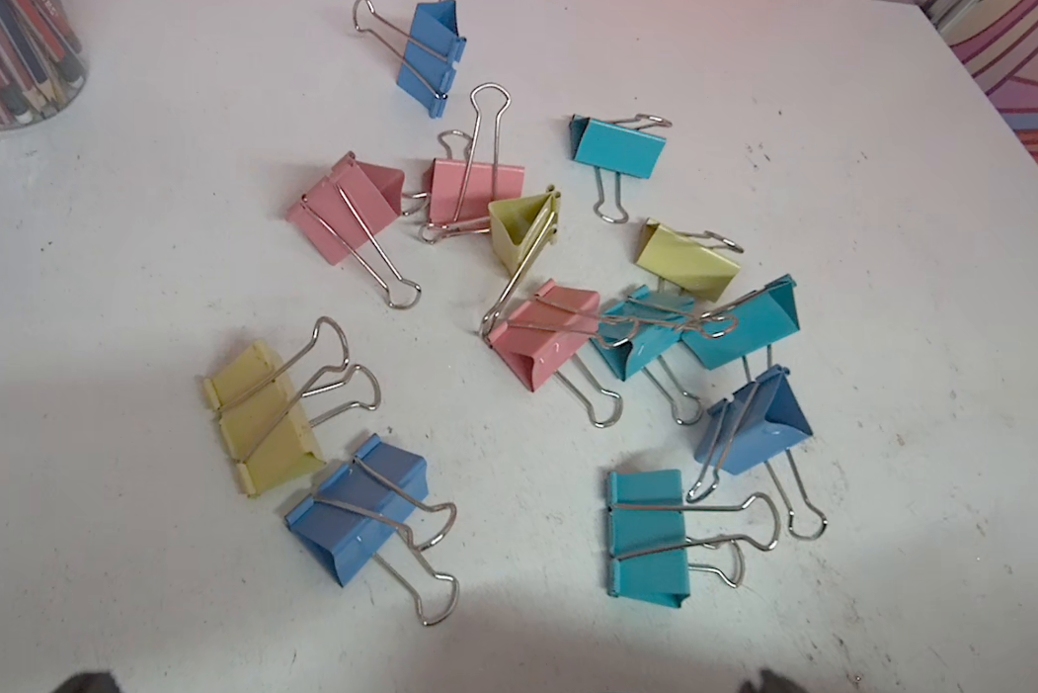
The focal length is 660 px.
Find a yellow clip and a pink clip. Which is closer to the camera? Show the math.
Yellow clip: at (673, 253), depth ≈ 36.8 cm
Pink clip: at (548, 327), depth ≈ 31.7 cm
Depths: 31.7 < 36.8
Answer: pink clip
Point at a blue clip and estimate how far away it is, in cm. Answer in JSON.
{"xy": [758, 318], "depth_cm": 32.2}
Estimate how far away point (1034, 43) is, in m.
0.619
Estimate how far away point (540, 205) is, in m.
0.323
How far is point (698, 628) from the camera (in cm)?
28.9
